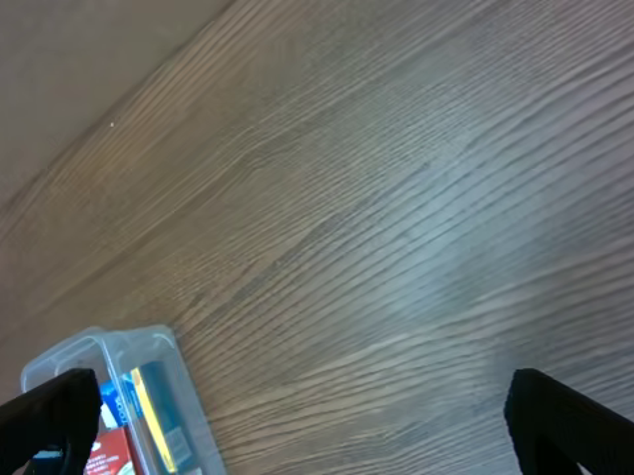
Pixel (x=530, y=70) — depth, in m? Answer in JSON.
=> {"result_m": 0.337}
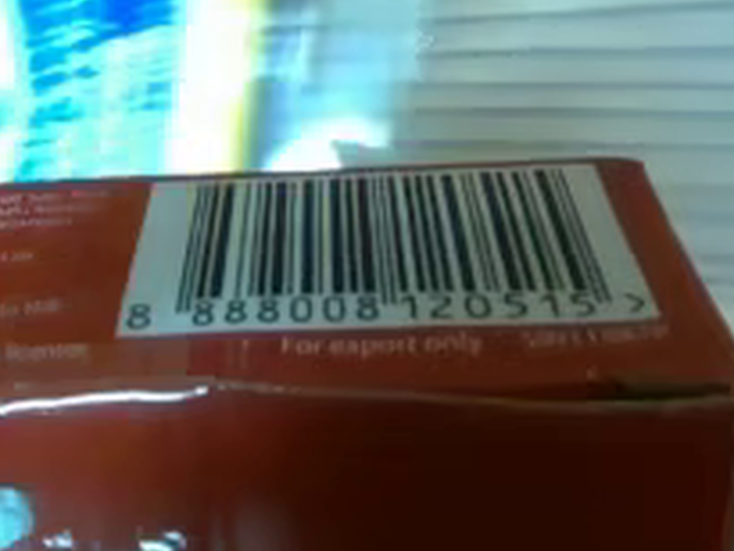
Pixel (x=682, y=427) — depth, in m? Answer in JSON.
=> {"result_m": 0.059}
